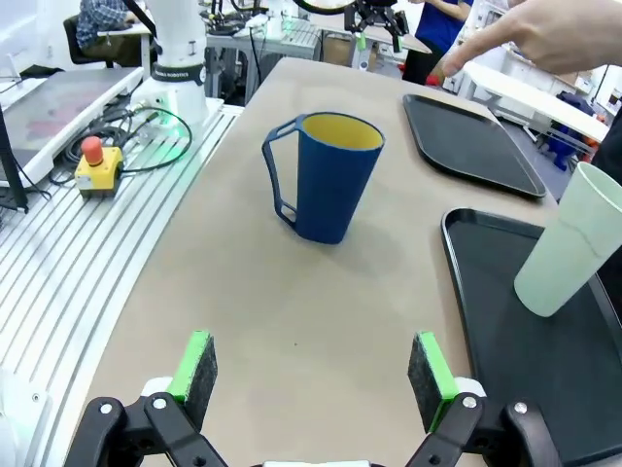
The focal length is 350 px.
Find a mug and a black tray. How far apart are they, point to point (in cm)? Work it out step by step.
Mug: at (351, 151), depth ~ 28.0 cm
Black tray: at (560, 360), depth ~ 29.4 cm
Difference across the image ~ 30.8 cm
Depth difference = 29.4 - 28.0 = 1.4 cm
Distance = sqrt(difference across the image**2 + depth difference**2) = sqrt(30.8**2 + 1.4**2) = 30.8 cm
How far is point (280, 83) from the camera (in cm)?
70.0
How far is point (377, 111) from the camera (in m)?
0.670
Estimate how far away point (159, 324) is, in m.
0.267
